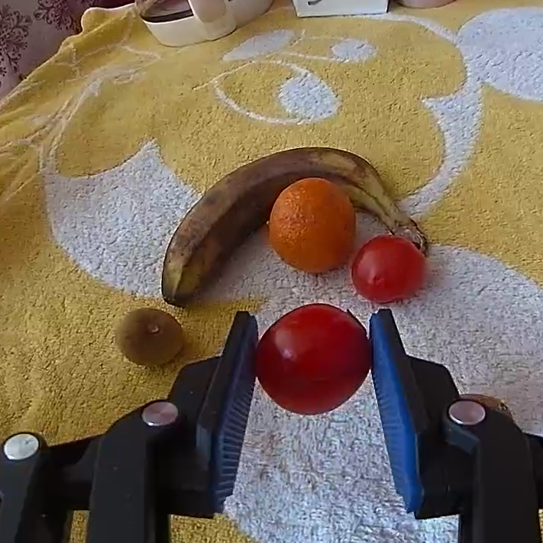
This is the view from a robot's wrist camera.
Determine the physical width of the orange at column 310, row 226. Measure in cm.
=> 3.7
